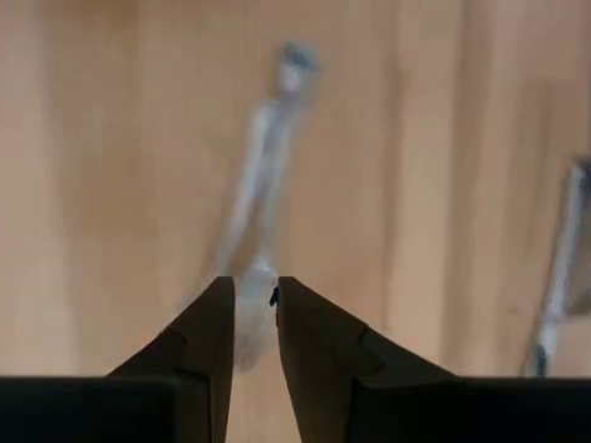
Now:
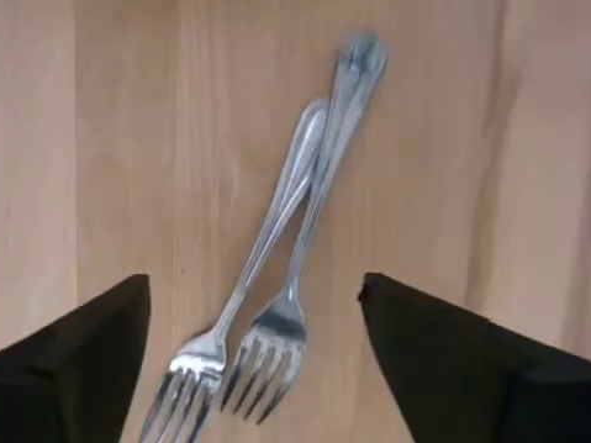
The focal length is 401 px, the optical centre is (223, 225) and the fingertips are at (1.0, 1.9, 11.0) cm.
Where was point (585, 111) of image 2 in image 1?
[449, 105]
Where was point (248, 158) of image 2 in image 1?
[214, 154]
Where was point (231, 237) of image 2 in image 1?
[206, 221]
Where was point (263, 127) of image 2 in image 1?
[223, 125]
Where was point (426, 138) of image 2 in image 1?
[348, 126]
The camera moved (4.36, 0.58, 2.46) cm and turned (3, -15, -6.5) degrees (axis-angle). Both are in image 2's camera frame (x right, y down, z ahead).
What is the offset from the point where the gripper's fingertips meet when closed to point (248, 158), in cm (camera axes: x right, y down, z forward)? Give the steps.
Same point in image 1: (214, 154)
Lens distortion: small
With the camera's turn undone = (214, 154) rotated by (-3, 15, 6.5) degrees = (328, 179)
Shift in x = 328 − 248 = 80 px
Pixels from centre = 328 − 223 = 105 px
Depth = (focal length × move right − pixels from centre × move ahead) / shift = (401 × 4.36 − 105 × 2.46) / 80 = (1748.36 − 258.3) / 80 = 1490.06 / 80 = 18.6 cm
Right of the camera = (x − centre x) × depth / focal length = (248 − 223) × 18.6 / 401 = 1.2 cm
Down from the camera = (y − centre y) × depth / focal length = (158 − 225) × 18.6 / 401 = -3.1 cm
From the fingertips = (right, down, depth) − fingertips = (1.2, -3.1, 18.6) − (1.0, 1.9, 11.0) = (0.2, -5.0, 7.6) cm
Between the fingers? no
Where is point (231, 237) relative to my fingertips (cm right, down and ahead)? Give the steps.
Same point in image 1: (206, 221)
Lens distortion: small
With the camera's turn undone = (206, 221) rotated by (-3, 15, 6.5) degrees = (312, 246)
Shift in x = 312 − 231 = 81 px
Pixels from centre = 312 − 223 = 89 px
Depth = (focal length × move right − pixels from centre × move ahead) / shift = (401 × 4.36 − 89 × 2.46) / 81 = (1748.36 − 218.94) / 81 = 1529.42 / 81 = 18.9 cm
Right of the camera = (x − centre x) × depth / focal length = (231 − 223) × 18.9 / 401 = 0.4 cm
Down from the camera = (y − centre y) × depth / focal length = (237 − 225) × 18.9 / 401 = 0.6 cm
From the fingertips = (right, down, depth) − fingertips = (0.4, 0.6, 18.9) − (1.0, 1.9, 11.0) = (-0.6, -1.3, 7.9) cm
Between the fingers? no
